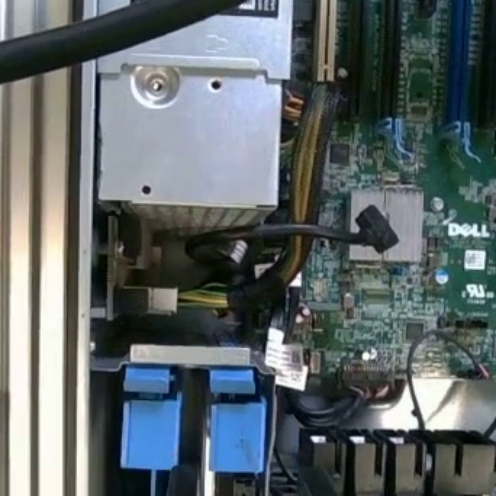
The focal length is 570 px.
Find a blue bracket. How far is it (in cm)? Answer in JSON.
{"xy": [153, 398], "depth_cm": 21.5}
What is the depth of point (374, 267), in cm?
35.2
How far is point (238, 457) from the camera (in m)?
0.216
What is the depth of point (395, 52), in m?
0.335
